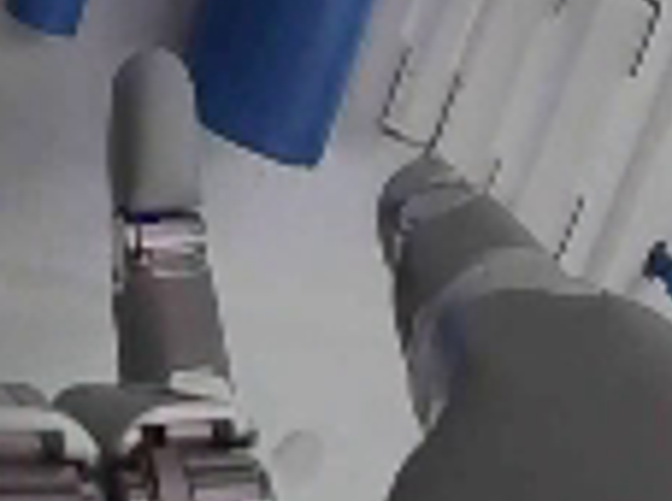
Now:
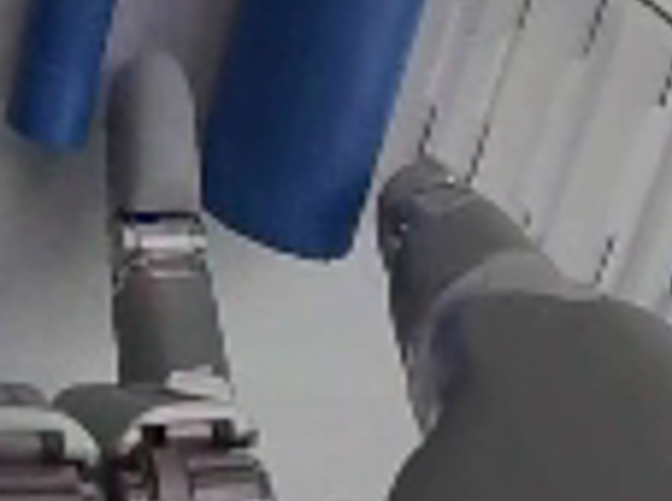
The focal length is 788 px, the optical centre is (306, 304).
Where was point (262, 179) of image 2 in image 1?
[239, 84]
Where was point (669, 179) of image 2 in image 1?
[644, 158]
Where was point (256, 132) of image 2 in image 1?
[234, 40]
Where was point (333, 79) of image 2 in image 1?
out of view
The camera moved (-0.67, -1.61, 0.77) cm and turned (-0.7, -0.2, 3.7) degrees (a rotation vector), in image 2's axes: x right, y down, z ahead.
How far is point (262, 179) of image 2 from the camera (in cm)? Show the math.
Same point in image 1: (239, 84)
Lens distortion: too large to triangulate
Depth ≈ 13.4 cm
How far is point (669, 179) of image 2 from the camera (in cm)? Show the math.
Same point in image 1: (644, 158)
Lens distortion: too large to triangulate
Depth ≈ 23.4 cm
